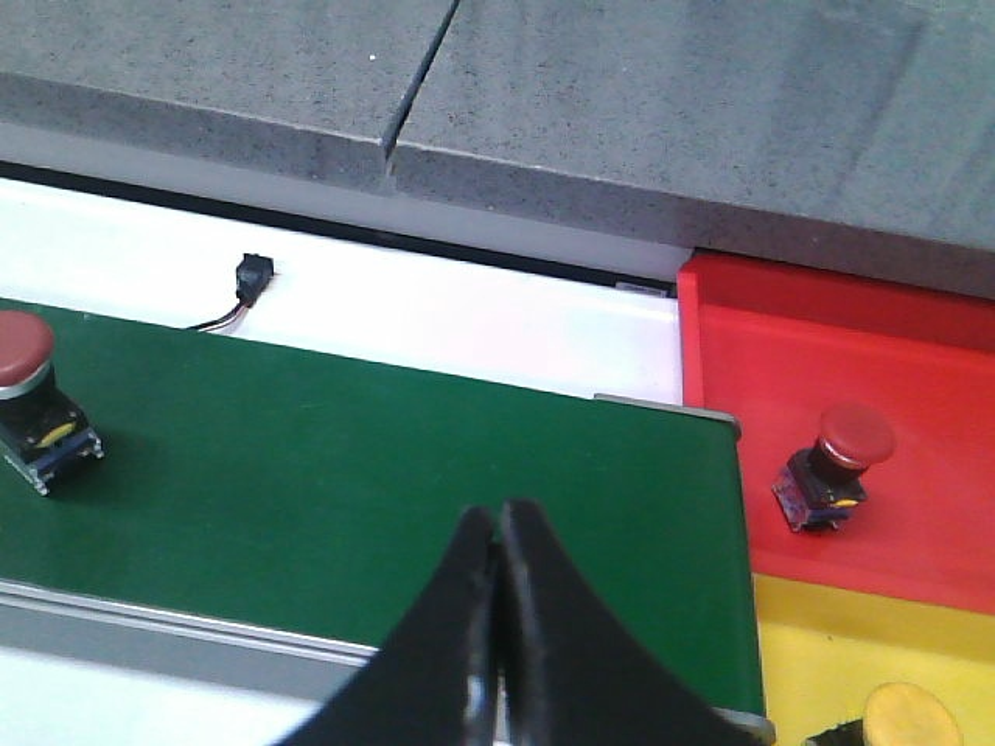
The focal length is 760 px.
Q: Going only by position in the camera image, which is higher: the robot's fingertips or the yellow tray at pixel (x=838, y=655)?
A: the robot's fingertips
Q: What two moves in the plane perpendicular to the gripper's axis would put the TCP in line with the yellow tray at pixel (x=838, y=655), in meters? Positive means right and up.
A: (0.171, -0.210)
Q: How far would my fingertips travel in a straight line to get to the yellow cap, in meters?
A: 0.264
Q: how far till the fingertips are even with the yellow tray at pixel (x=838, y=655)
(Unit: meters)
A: 0.218
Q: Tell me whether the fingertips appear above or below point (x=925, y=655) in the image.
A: above
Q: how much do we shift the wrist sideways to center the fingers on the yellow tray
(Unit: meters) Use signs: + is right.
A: 0.171
